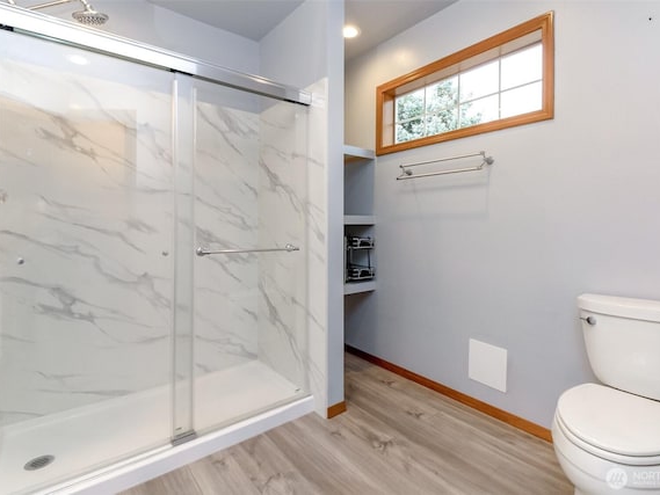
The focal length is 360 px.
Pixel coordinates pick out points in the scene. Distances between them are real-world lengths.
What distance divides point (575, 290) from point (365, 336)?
158 cm

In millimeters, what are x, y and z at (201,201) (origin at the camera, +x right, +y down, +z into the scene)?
(-762, -276, 2172)

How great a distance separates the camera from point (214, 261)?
220 centimetres

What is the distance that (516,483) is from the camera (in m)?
1.50

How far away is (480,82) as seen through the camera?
2.14 meters

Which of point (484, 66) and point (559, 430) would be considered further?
point (484, 66)

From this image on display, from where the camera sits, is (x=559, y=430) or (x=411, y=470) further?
(x=411, y=470)

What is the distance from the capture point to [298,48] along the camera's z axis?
2.28m

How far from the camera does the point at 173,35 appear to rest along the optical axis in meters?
2.40

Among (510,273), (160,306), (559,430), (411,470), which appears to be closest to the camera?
(559,430)

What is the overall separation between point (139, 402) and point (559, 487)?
7.14 ft

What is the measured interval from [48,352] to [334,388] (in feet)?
5.20

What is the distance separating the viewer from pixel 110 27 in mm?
2175

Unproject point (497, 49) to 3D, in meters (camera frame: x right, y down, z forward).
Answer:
(0.94, -1.11, 2.00)

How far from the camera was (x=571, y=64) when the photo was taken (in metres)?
1.68

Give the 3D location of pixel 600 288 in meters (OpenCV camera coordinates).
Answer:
(1.23, 0.18, 1.60)

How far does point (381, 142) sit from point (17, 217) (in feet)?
7.24

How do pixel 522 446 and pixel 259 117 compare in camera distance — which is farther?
pixel 259 117

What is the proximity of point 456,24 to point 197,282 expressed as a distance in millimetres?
2161

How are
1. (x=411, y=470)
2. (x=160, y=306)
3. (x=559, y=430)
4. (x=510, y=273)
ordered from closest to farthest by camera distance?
(x=559, y=430)
(x=411, y=470)
(x=510, y=273)
(x=160, y=306)

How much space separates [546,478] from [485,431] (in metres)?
0.38

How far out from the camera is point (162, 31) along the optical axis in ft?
7.75

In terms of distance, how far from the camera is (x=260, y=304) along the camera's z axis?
2483mm
